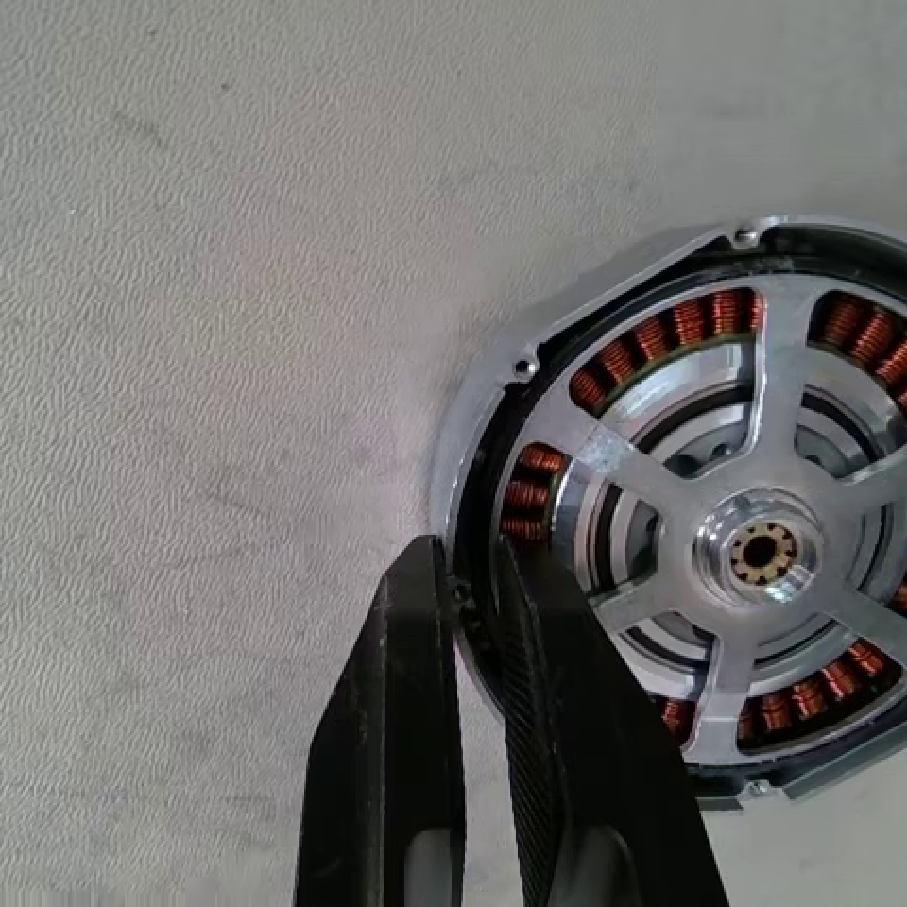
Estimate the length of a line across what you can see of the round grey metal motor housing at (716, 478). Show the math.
True size ~ 8.0 cm
Edge pixels: (716, 225), (716, 805)
Size in the image = 805 - 225 = 580 px
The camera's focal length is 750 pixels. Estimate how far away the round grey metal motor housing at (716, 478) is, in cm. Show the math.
Distance = focal length * true size / size in the image = 750 * 8.0 / 580 = 10.3 cm
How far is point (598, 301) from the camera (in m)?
0.097
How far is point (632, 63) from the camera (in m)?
0.125
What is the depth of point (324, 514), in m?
0.121
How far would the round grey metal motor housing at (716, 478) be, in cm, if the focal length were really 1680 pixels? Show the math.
Distance = focal length * true size / size in the image = 1680 * 8.0 / 580 = 23.2 cm
